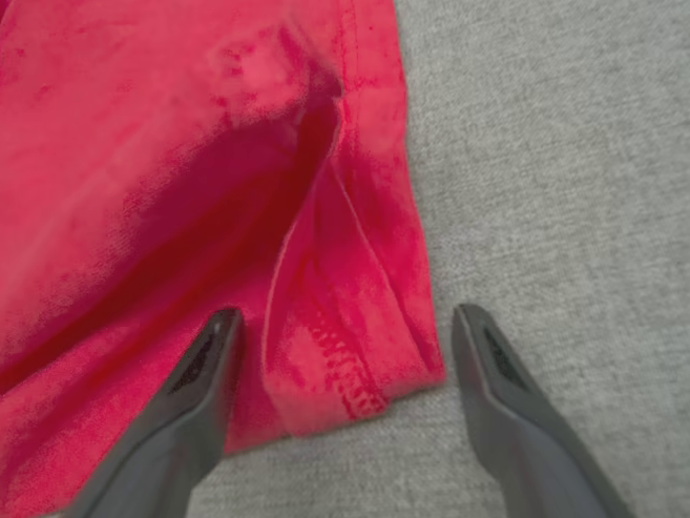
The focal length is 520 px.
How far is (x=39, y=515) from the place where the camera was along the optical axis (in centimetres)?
11.5

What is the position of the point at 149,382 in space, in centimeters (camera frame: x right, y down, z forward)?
(-4.5, 2.8, 11.7)

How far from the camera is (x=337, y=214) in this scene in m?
0.12

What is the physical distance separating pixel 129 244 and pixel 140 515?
0.06 metres

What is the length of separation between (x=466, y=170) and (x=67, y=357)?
103 mm

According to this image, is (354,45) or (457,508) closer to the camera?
(457,508)

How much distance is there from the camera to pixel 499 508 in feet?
0.27

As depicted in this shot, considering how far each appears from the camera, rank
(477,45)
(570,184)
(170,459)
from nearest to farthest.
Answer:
(170,459) → (570,184) → (477,45)

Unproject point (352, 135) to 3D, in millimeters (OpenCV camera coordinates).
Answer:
(2, -30, 125)

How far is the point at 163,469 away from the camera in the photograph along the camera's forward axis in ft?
0.23

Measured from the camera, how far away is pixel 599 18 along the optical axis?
0.12 m

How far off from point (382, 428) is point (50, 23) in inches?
7.61

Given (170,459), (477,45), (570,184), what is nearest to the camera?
(170,459)

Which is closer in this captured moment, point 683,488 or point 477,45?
point 683,488

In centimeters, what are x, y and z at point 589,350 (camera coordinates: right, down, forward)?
(4.3, 1.6, 8.9)

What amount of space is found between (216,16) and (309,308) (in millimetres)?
109

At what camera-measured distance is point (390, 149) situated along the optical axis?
12.2cm

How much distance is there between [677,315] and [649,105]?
46 millimetres

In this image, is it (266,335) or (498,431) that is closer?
(498,431)

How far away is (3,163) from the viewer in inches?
6.97

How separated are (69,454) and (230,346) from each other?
55 millimetres

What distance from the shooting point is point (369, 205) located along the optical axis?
11.7 cm

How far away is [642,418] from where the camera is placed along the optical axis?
0.08 metres
